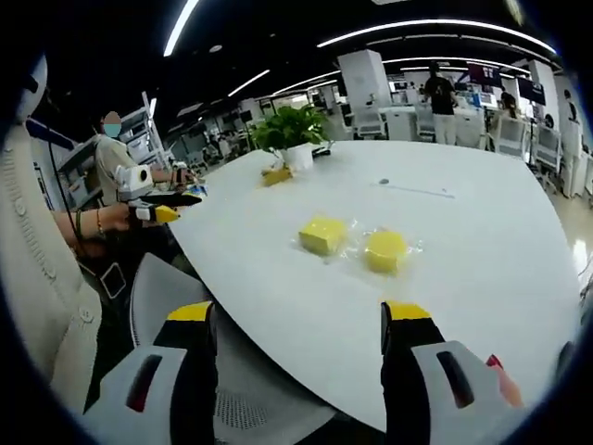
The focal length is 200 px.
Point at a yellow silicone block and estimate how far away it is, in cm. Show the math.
Position in the image: (321, 235)
Opposite edges: (300, 231), (343, 240)
Span in the image = √((343 - 300)² + (240 - 231)²) = 44 px
Actual span ≈ 9.7 cm
Distance = focal length × actual span / span in the image = 200 × 9.7 / 44 = 44.1 cm
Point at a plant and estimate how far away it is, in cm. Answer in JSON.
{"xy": [293, 127], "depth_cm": 80.9}
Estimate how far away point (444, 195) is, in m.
0.453
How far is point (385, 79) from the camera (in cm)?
395.4
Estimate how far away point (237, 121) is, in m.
5.143
